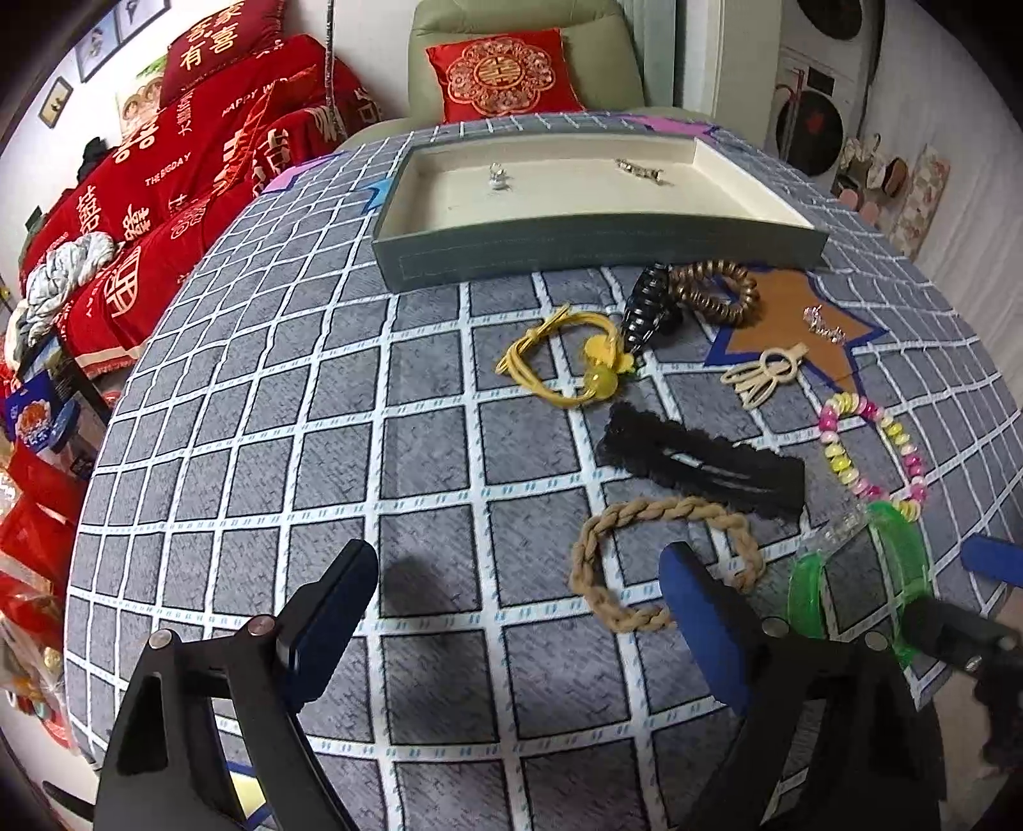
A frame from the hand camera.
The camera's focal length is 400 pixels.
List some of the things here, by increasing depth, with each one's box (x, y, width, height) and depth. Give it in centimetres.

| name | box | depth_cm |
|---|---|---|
| tan braided hair tie | [569, 496, 196, 137] | 11.3 |
| black hair clip | [597, 402, 208, 116] | 12.5 |
| beige bow hair clip | [721, 343, 87, 67] | 15.2 |
| yellow hair tie | [496, 305, 138, 103] | 15.7 |
| silver earring | [803, 305, 44, 40] | 17.1 |
| brown coil hair tie | [669, 260, 91, 67] | 18.4 |
| shallow rectangular box | [373, 134, 454, 158] | 24.9 |
| silver earring | [614, 159, 50, 26] | 26.7 |
| silver earring | [489, 162, 21, 29] | 27.1 |

